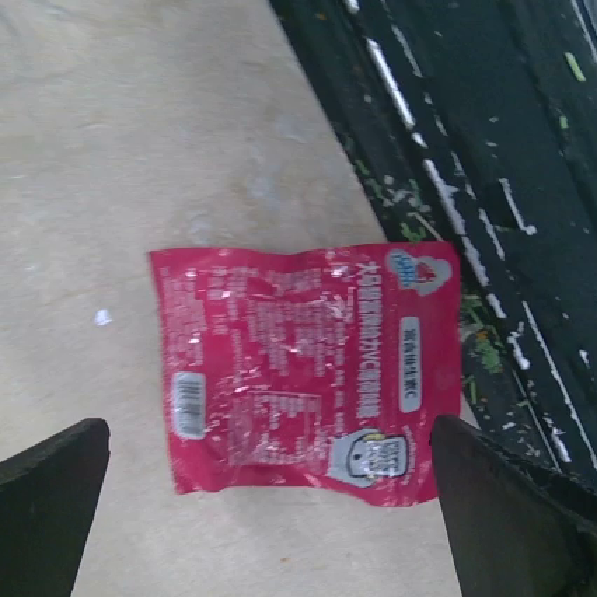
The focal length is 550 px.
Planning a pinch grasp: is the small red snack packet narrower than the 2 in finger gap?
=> no
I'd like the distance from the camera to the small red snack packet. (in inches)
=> Maybe 6.9 in.
